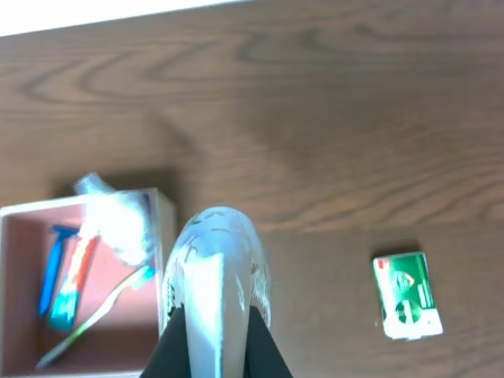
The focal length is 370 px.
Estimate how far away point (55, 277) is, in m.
0.483
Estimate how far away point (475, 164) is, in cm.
44.6
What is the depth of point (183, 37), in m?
0.538
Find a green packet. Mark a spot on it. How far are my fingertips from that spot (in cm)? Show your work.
Where the fingertips would meet: at (216, 335), depth ≈ 9.5 cm
Green packet: at (409, 314), depth ≈ 39.6 cm
Forward = object depth - fingertip depth = 39.6 - 9.5 = 30.1 cm
Right of the fingertips ≈ 21.0 cm
Down from the fingertips ≈ 8.8 cm
Total distance = sqrt(forward^2 + right^2 + down^2) = sqrt(30.1^2 + 21.0^2 + 8.8^2) = 37.7 cm
